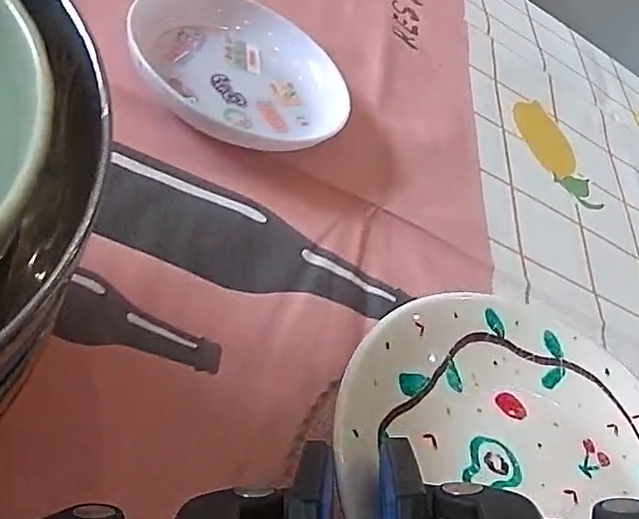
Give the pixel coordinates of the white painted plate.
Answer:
[522,415]

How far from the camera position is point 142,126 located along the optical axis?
258 mm

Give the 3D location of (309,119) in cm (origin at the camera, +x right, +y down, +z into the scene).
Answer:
(-0.4, -5.7, 29.8)

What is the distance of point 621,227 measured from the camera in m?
0.402

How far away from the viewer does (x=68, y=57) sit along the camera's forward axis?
0.125 m

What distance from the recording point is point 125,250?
8.76 inches

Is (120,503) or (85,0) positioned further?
(85,0)

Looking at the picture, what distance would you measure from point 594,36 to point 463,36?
4.146ft

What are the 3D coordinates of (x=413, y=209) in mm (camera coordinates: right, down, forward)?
(39, -21, 308)

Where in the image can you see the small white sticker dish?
(239,67)

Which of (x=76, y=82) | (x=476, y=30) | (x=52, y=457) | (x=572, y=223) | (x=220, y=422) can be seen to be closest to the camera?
(x=76, y=82)

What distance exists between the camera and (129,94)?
0.864 feet

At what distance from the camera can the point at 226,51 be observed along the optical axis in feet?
0.987

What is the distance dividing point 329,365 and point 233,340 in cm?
3.3

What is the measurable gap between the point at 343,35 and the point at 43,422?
0.258 meters

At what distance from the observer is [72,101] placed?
12.0cm

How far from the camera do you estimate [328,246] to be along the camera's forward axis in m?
0.268

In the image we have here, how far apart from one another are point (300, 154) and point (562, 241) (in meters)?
0.149

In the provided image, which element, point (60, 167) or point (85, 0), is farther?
point (85, 0)
